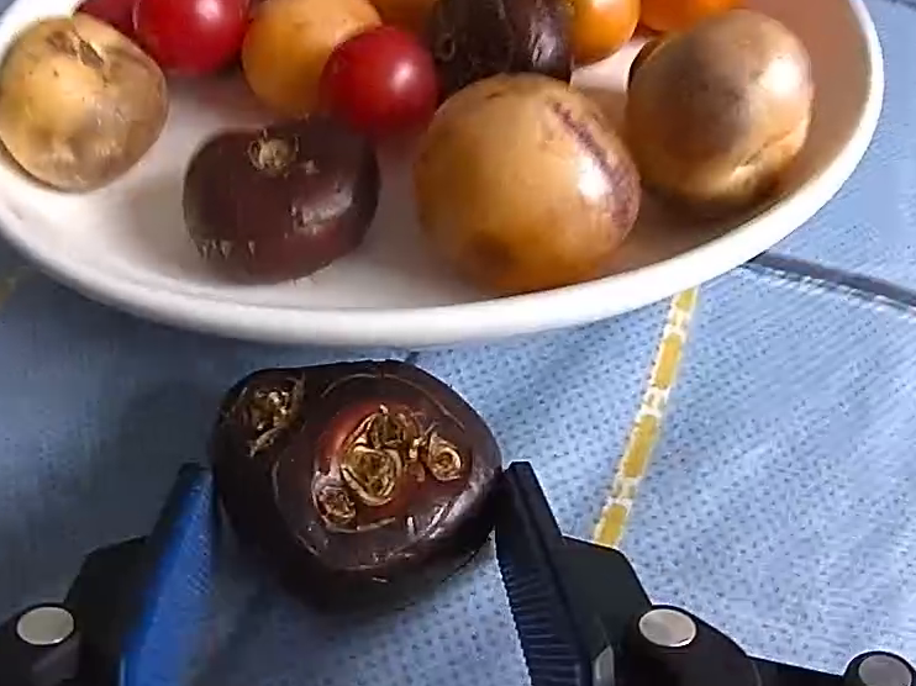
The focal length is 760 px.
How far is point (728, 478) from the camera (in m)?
0.13
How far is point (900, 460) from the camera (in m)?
0.12
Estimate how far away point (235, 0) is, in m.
0.18
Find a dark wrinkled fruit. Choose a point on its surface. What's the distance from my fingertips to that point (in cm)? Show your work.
Where the fingertips would meet: pixel (367, 501), depth ≈ 12.9 cm
Dark wrinkled fruit: pixel (283, 199), depth ≈ 14.9 cm
Forward = object depth - fingertip depth = 14.9 - 12.9 = 2.0 cm
Right of the fingertips ≈ -1.6 cm
Down from the fingertips ≈ -5.5 cm
Straight-line distance = sqrt(forward^2 + right^2 + down^2) = sqrt(2.0^2 + (-1.6)^2 + (-5.5)^2) = 6.1 cm
